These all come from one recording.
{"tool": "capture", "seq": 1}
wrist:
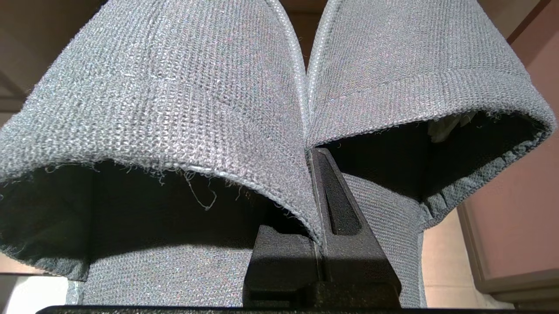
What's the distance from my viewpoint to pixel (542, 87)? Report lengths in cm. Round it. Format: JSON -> {"estimate_cm": 54}
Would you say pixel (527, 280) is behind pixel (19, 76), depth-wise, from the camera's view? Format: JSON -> {"estimate": false}
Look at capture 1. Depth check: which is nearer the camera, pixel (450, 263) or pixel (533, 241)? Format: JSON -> {"estimate": "pixel (533, 241)"}
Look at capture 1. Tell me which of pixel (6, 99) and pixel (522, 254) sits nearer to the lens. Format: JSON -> {"estimate": "pixel (522, 254)"}
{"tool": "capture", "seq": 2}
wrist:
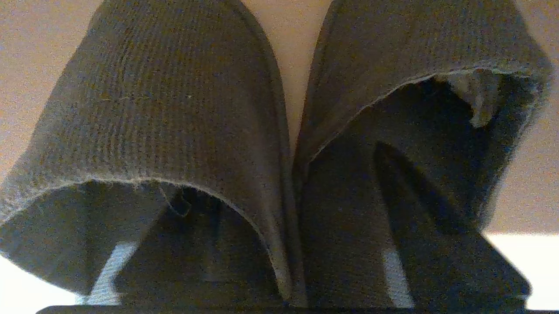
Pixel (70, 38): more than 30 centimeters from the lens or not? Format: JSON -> {"estimate": false}
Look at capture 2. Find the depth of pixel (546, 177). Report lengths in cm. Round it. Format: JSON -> {"estimate_cm": 15}
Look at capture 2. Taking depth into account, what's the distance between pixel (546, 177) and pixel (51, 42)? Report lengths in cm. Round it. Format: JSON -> {"estimate_cm": 28}
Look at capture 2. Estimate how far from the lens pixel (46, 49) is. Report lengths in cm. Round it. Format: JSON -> {"estimate_cm": 15}
